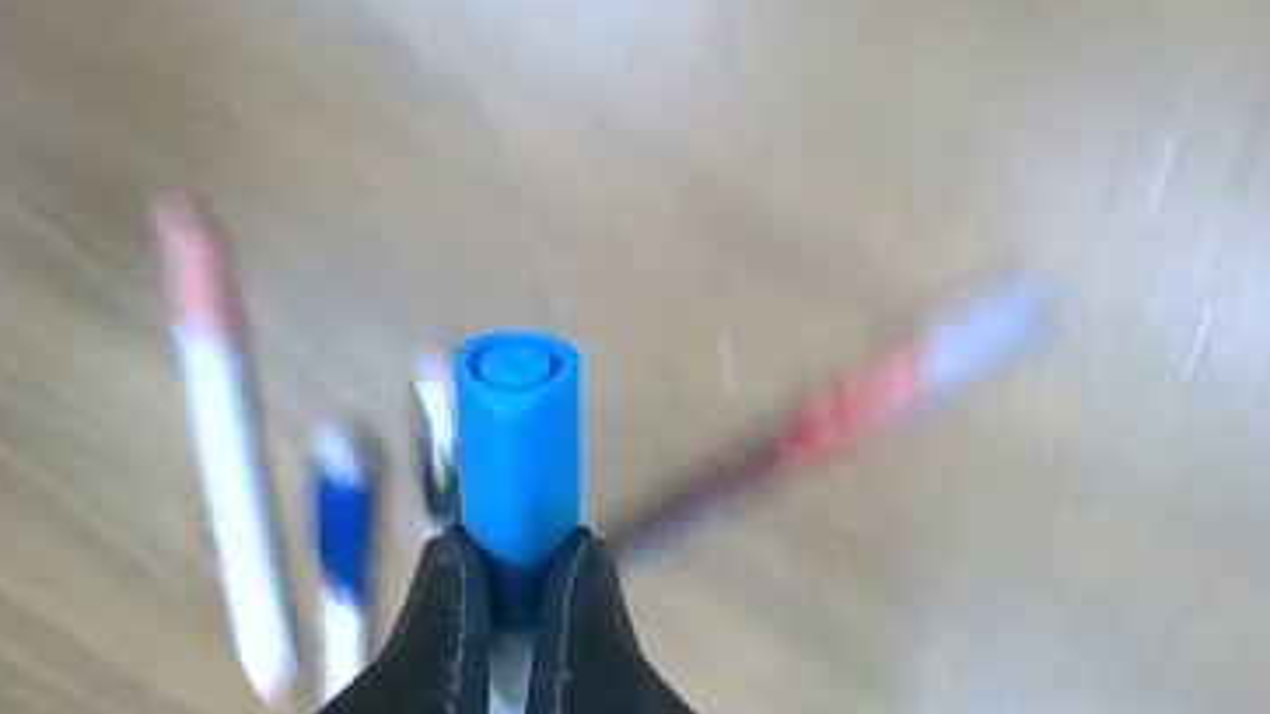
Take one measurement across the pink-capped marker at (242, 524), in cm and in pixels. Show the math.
Physical size ≈ 12.7 cm
Endpoints: (184, 200), (275, 703)
Size in the image = sqrt((275 - 184)^2 + (703 - 200)^2) = 511 px
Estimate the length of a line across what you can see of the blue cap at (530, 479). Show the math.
Physical size ≈ 1.2 cm
Endpoints: (459, 482), (581, 478)
Size in the image = sqrt((581 - 459)^2 + (482 - 478)^2) = 122 px
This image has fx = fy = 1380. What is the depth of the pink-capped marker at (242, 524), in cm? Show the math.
Distance from the camera = focal length * physical size / size in the image = 1380 * 12.7 / 511 = 34.3 cm
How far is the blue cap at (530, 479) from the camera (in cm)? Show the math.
Distance from the camera = focal length * physical size / size in the image = 1380 * 1.2 / 122 = 13.6 cm
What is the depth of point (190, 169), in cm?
33.3
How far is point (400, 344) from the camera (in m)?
0.33
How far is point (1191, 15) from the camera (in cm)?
28.6
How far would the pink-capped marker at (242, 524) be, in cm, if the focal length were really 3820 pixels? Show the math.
Distance from the camera = focal length * physical size / size in the image = 3820 * 12.7 / 511 = 94.9 cm
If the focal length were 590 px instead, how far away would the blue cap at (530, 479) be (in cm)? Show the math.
Distance from the camera = focal length * physical size / size in the image = 590 * 1.2 / 122 = 5.8 cm
